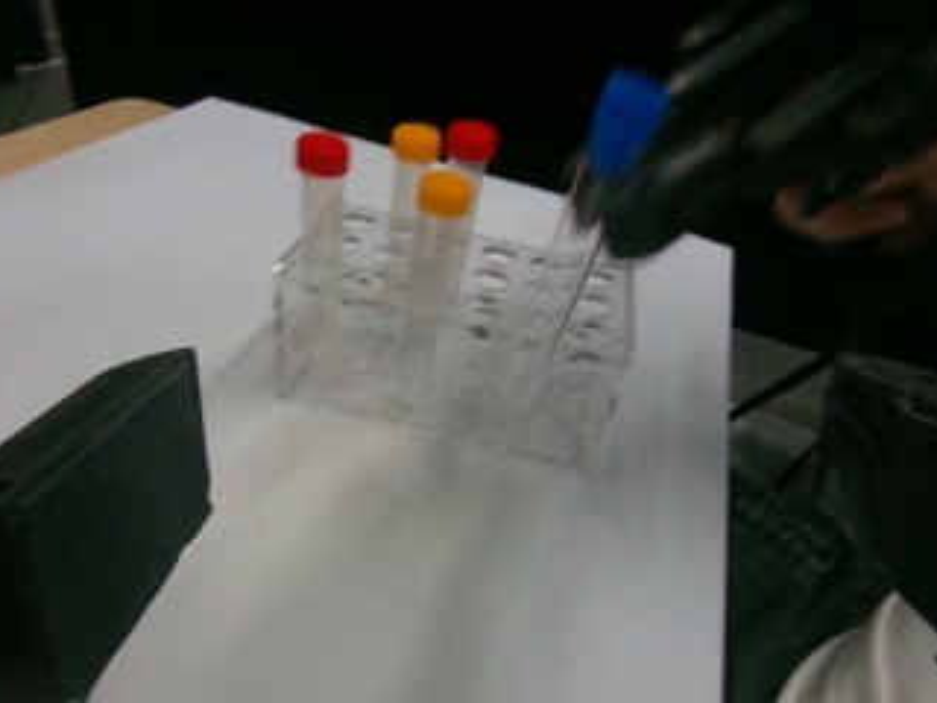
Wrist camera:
If you rotated the image a half turn, which side of the blue cap located at (631, 106) would the red cap located at (320, 144) be on, left or right?
right

To bring the camera into contact with one of the red cap located at (320, 144) or the blue cap located at (631, 106), which needs less travel?
the blue cap

Is the x-value of the blue cap located at (631, 106) larger than that of the red cap located at (320, 144) in the image?
yes

